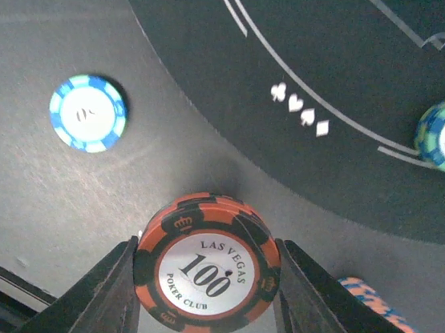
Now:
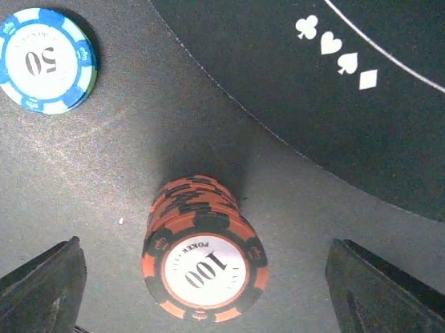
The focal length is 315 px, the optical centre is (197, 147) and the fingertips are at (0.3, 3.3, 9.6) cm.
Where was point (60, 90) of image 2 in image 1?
[100, 135]
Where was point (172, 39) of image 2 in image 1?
[183, 99]
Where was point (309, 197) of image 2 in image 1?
[282, 212]
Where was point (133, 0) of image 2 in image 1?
[155, 71]
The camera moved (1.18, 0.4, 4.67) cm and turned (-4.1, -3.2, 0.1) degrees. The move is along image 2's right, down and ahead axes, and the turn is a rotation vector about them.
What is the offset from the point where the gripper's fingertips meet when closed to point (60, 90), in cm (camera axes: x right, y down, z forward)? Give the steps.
Same point in image 1: (100, 135)
Lens distortion: small
Without the rotation = (100, 135) rotated by (4.1, 3.2, -0.1) degrees = (118, 113)
Shift in x = 118 − 60 = 58 px
Pixels from centre = 118 − 197 = -79 px
Depth = (focal length × move right − pixels from centre × move ahead) ÷ shift = (315 × 1.18 − (-79) × 4.67) ÷ 58 = (371.7 − (-368.93)) ÷ 58 = 740.63 ÷ 58 = 12.8 cm
Right of the camera = (x − centre x) × depth ÷ focal length = (60 − 197) × 12.8 ÷ 315 = -5.6 cm
Down from the camera = (y − centre y) × depth ÷ focal length = (90 − 147) × 12.8 ÷ 315 = -2.3 cm
From the fingertips = (right, down, depth) − fingertips = (-5.6, -2.3, 12.8) − (0.3, 3.3, 9.6) = (-5.9, -5.6, 3.2) cm
Would closing now pinch that exact spot? no
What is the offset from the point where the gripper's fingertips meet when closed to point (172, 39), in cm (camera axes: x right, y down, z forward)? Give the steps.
Same point in image 1: (183, 99)
Lens distortion: small
Without the rotation = (183, 99) rotated by (4.1, 3.2, -0.1) degrees = (200, 76)
Shift in y = 76 − 39 = 37 px
Pixels from centre = 76 − 147 = -71 px
Depth = (focal length × move down − pixels from centre × move ahead) ÷ shift = (315 × 0.4 − (-71) × 4.67) ÷ 37 = (126 − (-331.57)) ÷ 37 = 457.57 ÷ 37 = 12.4 cm
Right of the camera = (x − centre x) × depth ÷ focal length = (172 − 197) × 12.4 ÷ 315 = -1.0 cm
Down from the camera = (y − centre y) × depth ÷ focal length = (39 − 147) × 12.4 ÷ 315 = -4.3 cm
From the fingertips = (right, down, depth) − fingertips = (-1.0, -4.3, 12.4) − (0.3, 3.3, 9.6) = (-1.3, -7.6, 2.8) cm
Would closing now pinch that exact spot? no
